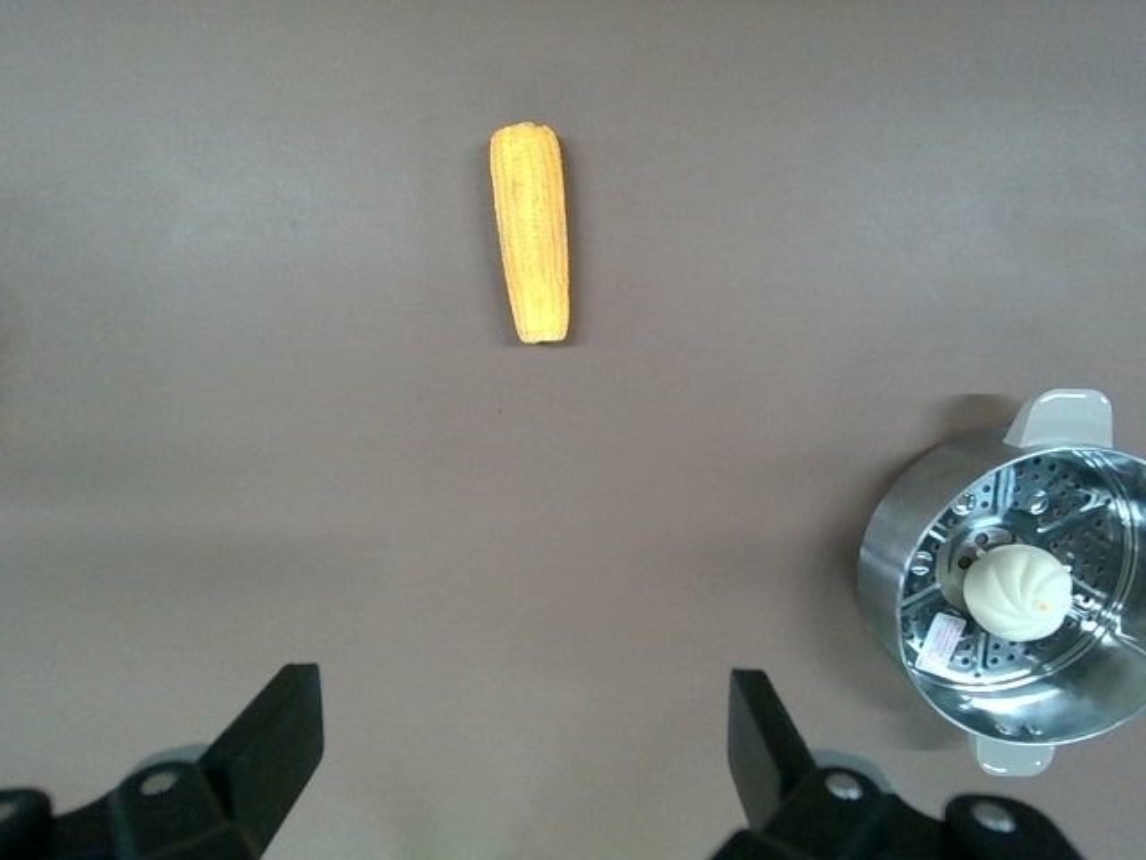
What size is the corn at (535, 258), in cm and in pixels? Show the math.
Real span ≈ 15.2 cm
Endpoints: (521, 124), (545, 341)
Apparent span = √((545 − 521)² + (341 − 124)²) = 218 px
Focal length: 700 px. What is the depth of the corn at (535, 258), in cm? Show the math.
Distance from the camera = focal length × real span / apparent span = 700 × 15.2 / 218 = 48.8 cm
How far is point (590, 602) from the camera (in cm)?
60.0
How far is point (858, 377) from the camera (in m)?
0.561
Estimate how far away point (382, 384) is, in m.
0.559
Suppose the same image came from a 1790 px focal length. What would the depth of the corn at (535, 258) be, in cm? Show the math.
Distance from the camera = focal length × real span / apparent span = 1790 × 15.2 / 218 = 124.8 cm
